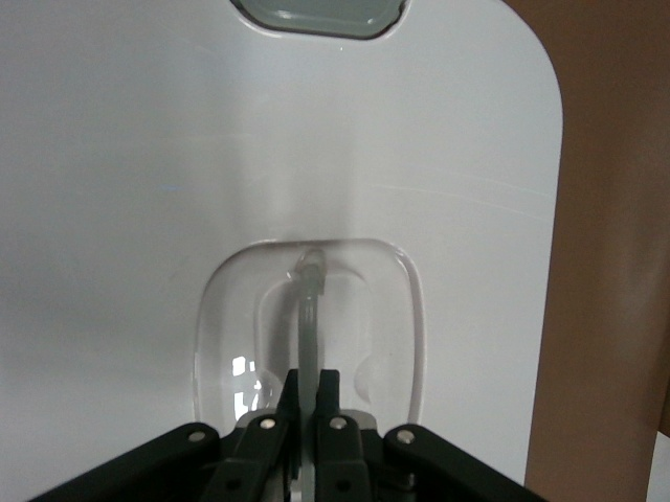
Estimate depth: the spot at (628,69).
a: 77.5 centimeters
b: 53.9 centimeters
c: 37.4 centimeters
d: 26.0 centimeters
c

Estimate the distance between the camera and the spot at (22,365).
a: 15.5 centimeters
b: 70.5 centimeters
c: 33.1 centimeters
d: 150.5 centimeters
a

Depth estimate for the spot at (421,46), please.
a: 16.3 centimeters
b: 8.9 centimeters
a

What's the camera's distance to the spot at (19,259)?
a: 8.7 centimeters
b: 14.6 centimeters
b

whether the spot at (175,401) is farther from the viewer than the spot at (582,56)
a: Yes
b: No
b

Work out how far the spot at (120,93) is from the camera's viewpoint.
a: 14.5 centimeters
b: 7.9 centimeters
a

